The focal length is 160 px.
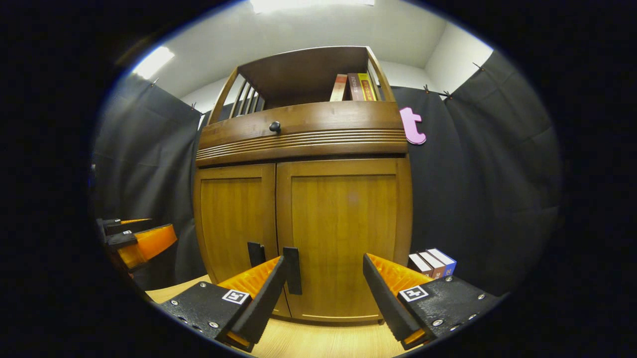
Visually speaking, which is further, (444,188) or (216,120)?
(444,188)

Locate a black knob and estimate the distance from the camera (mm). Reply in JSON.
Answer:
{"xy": [274, 127], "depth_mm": 332}

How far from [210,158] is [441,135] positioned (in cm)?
120.6

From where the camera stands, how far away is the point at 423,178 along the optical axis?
760mm

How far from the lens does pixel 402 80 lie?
35.17 inches

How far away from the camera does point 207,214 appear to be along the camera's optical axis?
1.190ft

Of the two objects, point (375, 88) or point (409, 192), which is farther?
point (375, 88)

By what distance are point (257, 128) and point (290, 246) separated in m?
0.337

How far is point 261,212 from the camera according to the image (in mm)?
344

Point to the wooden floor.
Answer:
[323, 343]

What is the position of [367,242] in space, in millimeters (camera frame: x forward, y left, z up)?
(291, -95, -138)

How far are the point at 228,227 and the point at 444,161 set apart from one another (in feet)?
3.636

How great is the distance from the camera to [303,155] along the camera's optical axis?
1.090 feet

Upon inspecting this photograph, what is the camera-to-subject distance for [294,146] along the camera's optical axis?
0.339m

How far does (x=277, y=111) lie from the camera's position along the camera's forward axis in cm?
36.5

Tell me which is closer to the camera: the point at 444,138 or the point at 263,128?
the point at 263,128

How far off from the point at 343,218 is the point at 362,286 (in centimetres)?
19.5

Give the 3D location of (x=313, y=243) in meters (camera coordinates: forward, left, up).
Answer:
(0.313, 0.014, -0.146)

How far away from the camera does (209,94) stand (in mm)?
1184
